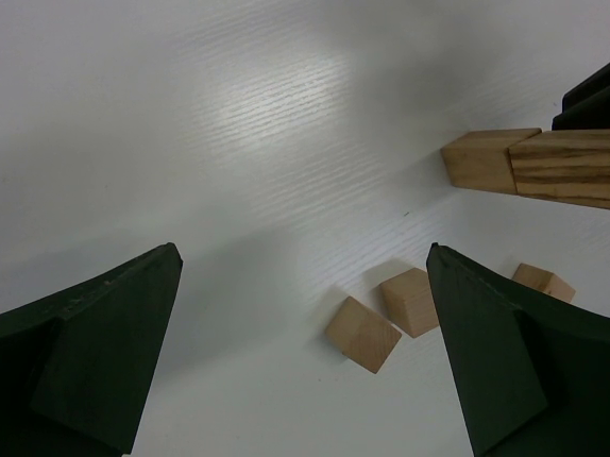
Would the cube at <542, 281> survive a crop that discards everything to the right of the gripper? no
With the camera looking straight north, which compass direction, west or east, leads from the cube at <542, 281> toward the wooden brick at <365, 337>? west
